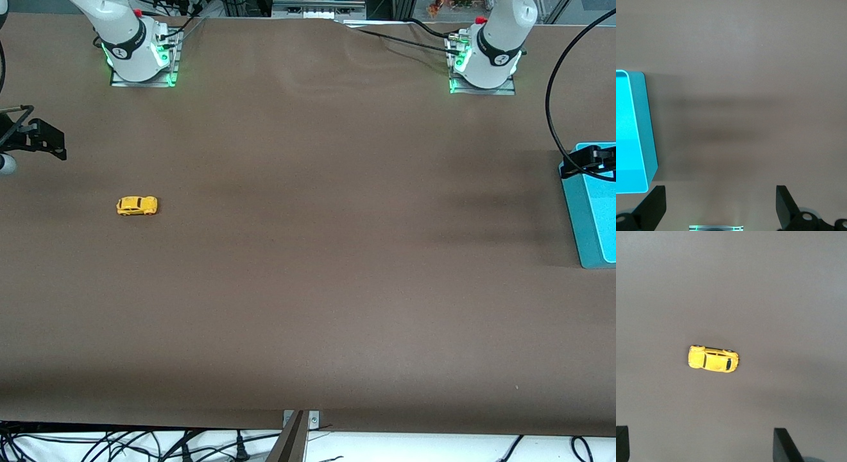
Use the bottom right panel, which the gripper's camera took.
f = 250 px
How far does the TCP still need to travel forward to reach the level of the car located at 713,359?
Along where the gripper points, the separation between its tips and the car located at 713,359 is 342 millimetres.

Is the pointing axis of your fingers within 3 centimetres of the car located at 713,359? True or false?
True.

